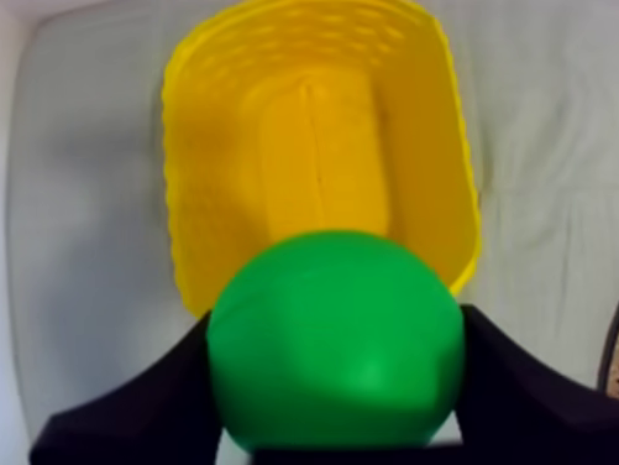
The pear at (336, 382) and the yellow basket at (197, 186) are 250 mm apart.
When the yellow basket at (197, 186) and the spot at pixel (345, 369) are compared by camera distance, the farther is the yellow basket at (197, 186).
As far as I can tell, the spot at pixel (62, 187) is 416 mm from the camera.
As the crow flies, the spot at pixel (345, 369) to the spot at pixel (62, 187) is 409 mm.
As far as I can tell, the pear at (336, 382) is 97 mm from the camera.
